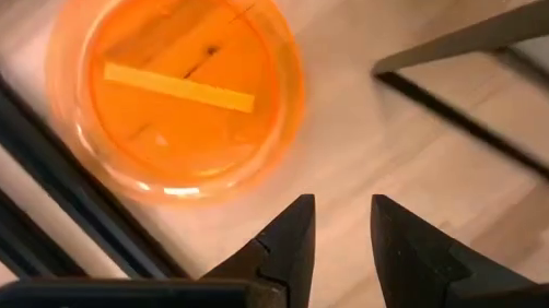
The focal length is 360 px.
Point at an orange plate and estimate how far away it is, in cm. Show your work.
Position in the image: (182, 138)
Opposite edges: (48, 86), (299, 65)
Span in pixels = sqrt((299 - 48)^2 + (86 - 65)^2) = 252 px
True span: about 16.5 cm
Distance from the camera = focal length * true span / span in pixels = 360 * 16.5 / 252 = 23.6 cm
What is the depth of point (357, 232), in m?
0.260
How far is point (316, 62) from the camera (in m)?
0.236
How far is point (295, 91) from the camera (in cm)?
23.9
